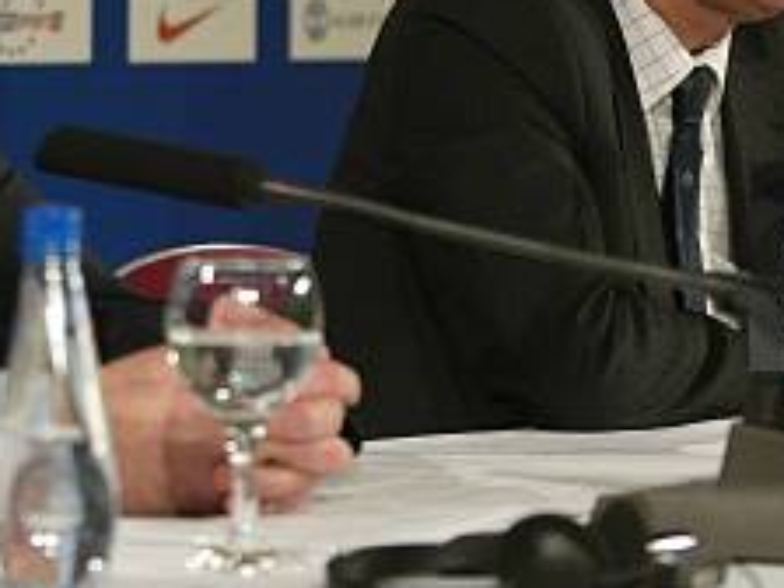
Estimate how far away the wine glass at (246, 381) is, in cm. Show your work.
Endpoints: (237, 250), (262, 571)
True size ≈ 19.5 cm
Size in pixels = √((262 − 237)² + (571 − 250)²) = 322 px
Focal length ≈ 3290 px
Distance = focal length × true size / size in pixels = 3290 × 19.5 / 322 = 199.2 cm
